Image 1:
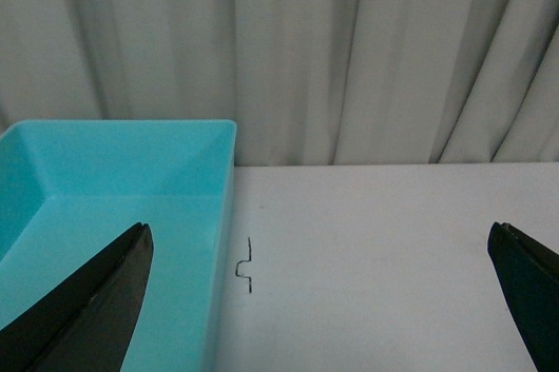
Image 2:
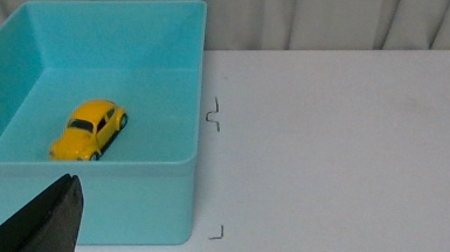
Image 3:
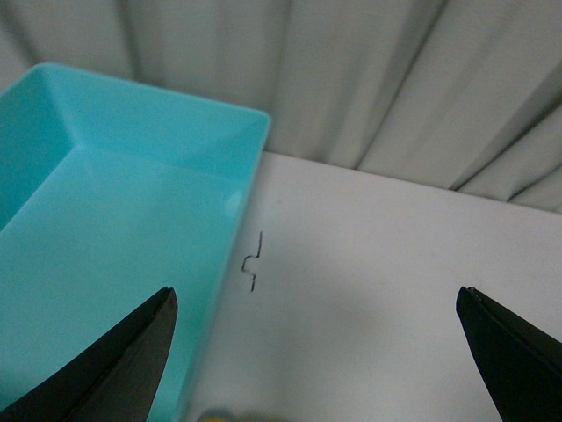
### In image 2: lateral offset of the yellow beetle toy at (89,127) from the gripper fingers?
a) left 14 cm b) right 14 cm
a)

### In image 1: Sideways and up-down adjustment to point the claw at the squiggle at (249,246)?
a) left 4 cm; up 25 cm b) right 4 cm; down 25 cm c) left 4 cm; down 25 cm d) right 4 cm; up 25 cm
c)

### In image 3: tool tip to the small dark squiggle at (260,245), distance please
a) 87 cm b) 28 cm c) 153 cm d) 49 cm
b)

